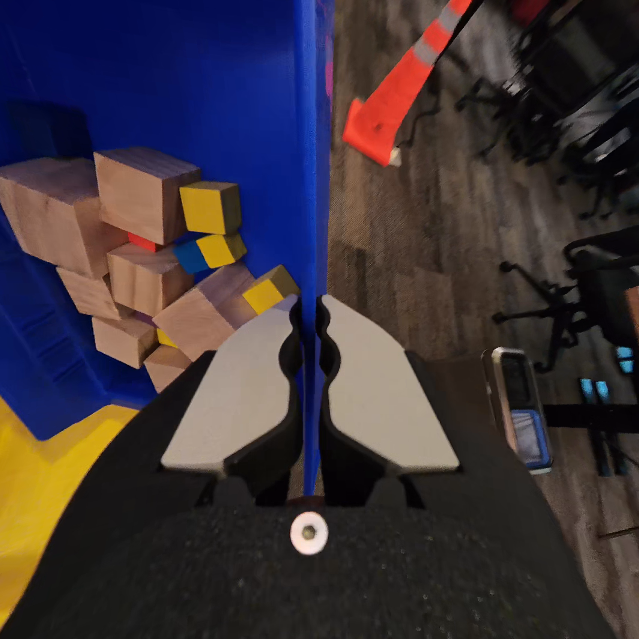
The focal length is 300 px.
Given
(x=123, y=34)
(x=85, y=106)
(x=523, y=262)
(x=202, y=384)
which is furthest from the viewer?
(x=523, y=262)

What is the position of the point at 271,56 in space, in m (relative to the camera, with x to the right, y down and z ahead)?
(-0.023, -0.124, 0.145)

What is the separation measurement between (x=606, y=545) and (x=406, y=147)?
245.7 cm

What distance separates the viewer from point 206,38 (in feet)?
0.482

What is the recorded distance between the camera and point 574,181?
2.810m

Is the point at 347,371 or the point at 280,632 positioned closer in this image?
the point at 280,632

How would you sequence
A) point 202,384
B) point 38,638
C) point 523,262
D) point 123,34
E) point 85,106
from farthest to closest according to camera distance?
point 523,262
point 85,106
point 123,34
point 202,384
point 38,638

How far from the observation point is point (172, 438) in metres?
0.067

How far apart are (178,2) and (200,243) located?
0.110 m

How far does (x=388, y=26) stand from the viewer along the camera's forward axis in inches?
83.57

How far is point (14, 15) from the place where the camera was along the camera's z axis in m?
0.158

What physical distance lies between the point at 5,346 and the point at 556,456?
2.209 m

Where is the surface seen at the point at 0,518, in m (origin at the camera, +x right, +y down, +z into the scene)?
(-0.274, 0.171, 0.250)

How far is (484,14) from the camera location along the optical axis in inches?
116.34

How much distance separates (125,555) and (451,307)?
173.8 cm

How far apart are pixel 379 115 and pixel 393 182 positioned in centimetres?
32.4

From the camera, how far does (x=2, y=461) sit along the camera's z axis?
0.260 metres

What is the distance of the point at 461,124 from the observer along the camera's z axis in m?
2.198

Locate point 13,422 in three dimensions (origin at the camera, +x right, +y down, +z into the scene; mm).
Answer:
(-282, 95, 270)

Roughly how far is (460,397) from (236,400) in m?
1.261

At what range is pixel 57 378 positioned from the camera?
0.221 m

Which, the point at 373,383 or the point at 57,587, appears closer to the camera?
the point at 57,587

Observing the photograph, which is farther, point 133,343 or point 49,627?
point 133,343
